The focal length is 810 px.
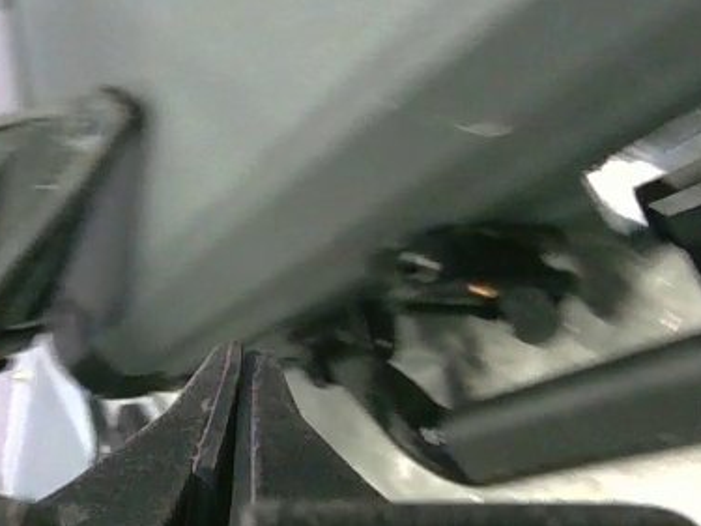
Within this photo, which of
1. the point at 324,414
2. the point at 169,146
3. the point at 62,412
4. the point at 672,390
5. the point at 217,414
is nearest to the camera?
the point at 217,414

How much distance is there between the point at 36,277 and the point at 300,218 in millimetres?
102

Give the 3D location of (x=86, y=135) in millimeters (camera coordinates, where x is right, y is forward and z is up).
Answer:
(-75, 224, 36)

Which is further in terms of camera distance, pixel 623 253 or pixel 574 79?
pixel 623 253

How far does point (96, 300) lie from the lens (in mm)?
252

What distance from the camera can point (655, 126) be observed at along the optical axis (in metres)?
0.160

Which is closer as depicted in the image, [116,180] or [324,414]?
[116,180]

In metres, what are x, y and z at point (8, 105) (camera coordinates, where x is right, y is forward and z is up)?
(-0.234, 0.532, 0.107)

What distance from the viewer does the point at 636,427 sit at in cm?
20.0

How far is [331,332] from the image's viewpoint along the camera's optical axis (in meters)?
0.250

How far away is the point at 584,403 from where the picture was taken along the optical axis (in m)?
0.208

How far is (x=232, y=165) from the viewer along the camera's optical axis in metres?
0.187

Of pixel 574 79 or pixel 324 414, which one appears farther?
pixel 324 414

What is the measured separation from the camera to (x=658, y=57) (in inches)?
5.11

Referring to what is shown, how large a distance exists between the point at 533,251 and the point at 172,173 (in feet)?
0.310

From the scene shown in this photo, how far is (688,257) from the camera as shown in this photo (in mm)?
170

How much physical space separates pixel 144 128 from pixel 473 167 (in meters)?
0.108

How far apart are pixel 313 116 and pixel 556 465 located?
11.8 cm

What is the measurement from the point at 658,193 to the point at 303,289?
0.085m

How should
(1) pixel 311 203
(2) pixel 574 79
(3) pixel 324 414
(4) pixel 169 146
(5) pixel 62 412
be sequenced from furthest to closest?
1. (5) pixel 62 412
2. (3) pixel 324 414
3. (4) pixel 169 146
4. (1) pixel 311 203
5. (2) pixel 574 79

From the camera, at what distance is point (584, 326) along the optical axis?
0.764 ft

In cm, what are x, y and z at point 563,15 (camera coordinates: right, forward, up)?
(3.1, 12.2, 3.6)

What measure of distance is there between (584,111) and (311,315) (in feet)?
0.394
